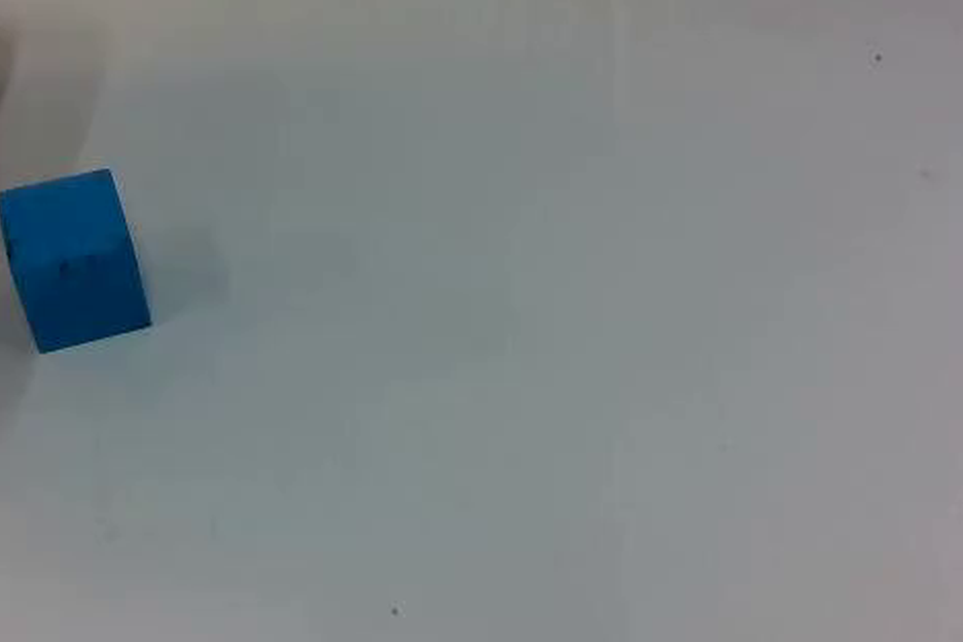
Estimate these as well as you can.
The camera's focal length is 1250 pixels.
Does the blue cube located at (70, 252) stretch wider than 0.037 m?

yes

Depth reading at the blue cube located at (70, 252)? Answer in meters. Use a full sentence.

The blue cube located at (70, 252) appears at a camera distance of 0.499 m.

